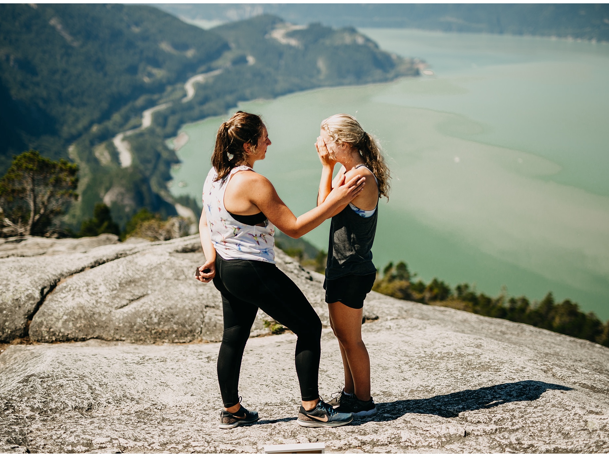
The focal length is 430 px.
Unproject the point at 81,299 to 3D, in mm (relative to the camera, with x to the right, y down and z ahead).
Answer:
(-3349, 1059, 6344)

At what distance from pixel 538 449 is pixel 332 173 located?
2730 millimetres

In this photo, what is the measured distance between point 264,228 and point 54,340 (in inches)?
180

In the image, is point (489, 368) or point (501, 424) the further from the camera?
point (489, 368)

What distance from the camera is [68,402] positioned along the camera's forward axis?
4185mm

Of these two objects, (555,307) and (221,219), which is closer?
(221,219)

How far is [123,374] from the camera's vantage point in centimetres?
477

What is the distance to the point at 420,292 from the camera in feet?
139

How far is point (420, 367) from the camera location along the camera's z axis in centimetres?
506

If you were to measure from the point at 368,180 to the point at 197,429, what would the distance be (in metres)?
2.59

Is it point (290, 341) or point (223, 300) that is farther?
point (290, 341)

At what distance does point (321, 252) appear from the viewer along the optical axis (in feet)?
169

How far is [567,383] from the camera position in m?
4.63

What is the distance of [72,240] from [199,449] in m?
10.1

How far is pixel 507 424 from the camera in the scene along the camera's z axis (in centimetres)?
370

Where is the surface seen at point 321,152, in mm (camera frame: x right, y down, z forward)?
(131, -599, 3370)

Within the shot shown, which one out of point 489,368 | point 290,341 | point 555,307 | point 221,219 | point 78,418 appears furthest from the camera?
point 555,307

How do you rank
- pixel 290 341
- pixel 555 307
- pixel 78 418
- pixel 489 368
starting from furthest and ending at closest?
pixel 555 307 → pixel 290 341 → pixel 489 368 → pixel 78 418

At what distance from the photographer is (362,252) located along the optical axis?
340 cm

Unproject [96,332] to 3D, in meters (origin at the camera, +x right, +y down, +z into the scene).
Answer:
(-3.02, 1.51, 6.13)

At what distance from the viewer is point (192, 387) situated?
4563 millimetres

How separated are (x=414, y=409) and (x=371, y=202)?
206cm

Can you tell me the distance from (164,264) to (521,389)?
5.46 m
